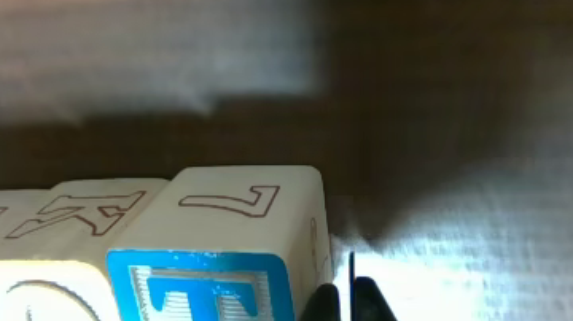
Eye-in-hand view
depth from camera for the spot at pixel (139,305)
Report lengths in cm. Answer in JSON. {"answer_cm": 8.8}
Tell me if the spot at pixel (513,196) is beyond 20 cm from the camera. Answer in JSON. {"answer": false}
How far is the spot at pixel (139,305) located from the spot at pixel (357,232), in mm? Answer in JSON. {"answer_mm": 44}
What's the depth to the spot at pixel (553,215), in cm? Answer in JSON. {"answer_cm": 9.5}
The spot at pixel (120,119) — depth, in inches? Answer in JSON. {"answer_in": 4.4}
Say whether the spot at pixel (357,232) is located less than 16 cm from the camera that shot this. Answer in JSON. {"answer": true}
